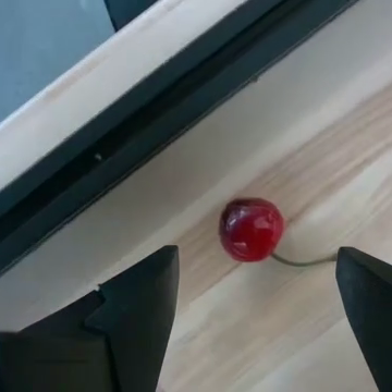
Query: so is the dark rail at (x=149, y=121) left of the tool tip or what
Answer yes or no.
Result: Yes.
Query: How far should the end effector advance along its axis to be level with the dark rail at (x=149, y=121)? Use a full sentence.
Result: The forward offset of the dark rail at (x=149, y=121) from the gripper's fingertips along the approach axis is 2.0 centimetres.
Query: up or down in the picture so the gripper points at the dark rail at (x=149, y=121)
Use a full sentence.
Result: As shown by the wrist cam, the gripper reaches the dark rail at (x=149, y=121) in aim by moving up.
